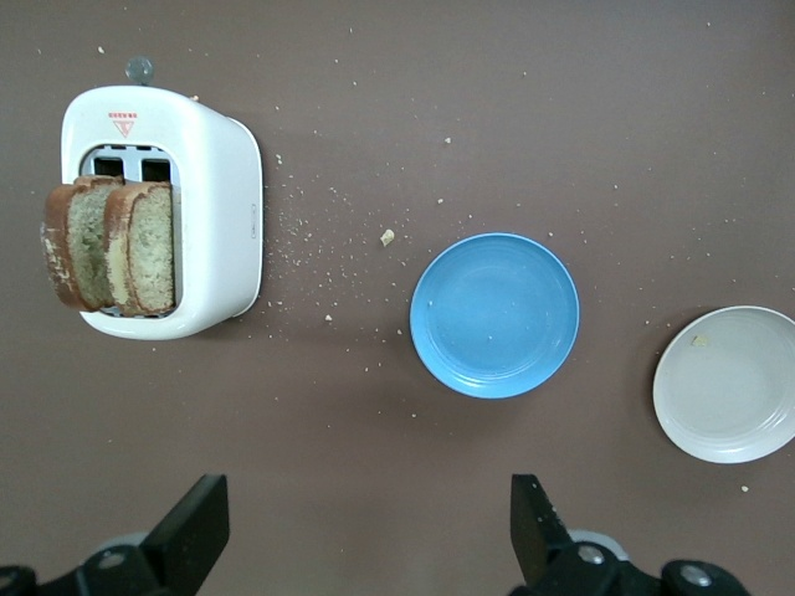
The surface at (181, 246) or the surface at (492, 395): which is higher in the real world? The surface at (181, 246)
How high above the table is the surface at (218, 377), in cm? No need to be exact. 0 centimeters
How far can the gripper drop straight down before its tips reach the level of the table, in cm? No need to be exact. 43 centimeters
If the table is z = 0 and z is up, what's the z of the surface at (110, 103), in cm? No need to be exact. 16 centimeters
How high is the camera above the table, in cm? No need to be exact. 58 centimeters
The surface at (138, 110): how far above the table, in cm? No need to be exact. 16 centimeters
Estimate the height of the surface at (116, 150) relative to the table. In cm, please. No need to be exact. 16 centimeters
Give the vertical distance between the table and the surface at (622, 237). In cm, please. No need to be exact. 0 centimeters
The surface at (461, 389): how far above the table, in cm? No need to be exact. 2 centimeters
